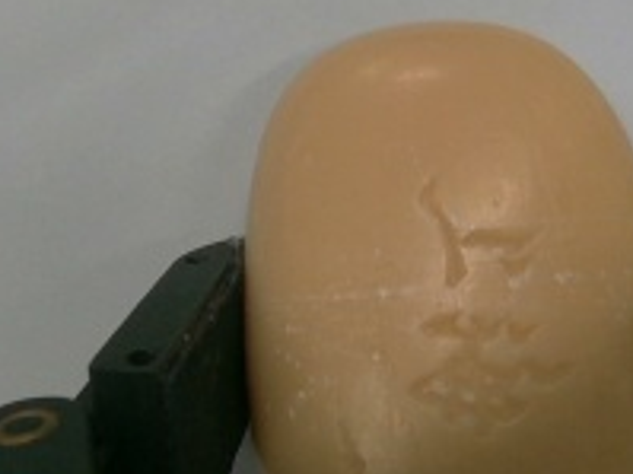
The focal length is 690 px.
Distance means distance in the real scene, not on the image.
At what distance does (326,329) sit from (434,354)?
0.01m

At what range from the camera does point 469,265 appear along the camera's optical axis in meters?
0.08

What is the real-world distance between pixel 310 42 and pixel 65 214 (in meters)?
0.05

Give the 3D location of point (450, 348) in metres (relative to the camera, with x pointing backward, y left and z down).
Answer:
(-0.074, -0.015, 0.012)

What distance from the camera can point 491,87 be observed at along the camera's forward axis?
0.286ft

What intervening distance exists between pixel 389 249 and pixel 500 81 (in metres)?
0.03

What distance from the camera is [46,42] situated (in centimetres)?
13.0

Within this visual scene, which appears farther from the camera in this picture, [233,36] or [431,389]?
[233,36]

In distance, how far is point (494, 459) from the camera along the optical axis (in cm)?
7.1

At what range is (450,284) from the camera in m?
0.08

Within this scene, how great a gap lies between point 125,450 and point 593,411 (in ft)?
0.16

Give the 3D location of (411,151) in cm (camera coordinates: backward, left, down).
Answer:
(-8.4, -1.2, -1.1)

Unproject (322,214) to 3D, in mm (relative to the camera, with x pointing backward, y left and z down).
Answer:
(-84, -1, -3)

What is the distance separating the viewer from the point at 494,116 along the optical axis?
0.278 ft

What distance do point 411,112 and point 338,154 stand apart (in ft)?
0.04

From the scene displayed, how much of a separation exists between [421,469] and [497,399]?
1.1 cm

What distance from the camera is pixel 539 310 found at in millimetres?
75

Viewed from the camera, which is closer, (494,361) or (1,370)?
(494,361)

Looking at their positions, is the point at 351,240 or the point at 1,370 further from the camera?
the point at 1,370

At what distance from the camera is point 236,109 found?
123mm

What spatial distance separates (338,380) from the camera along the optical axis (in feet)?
0.25
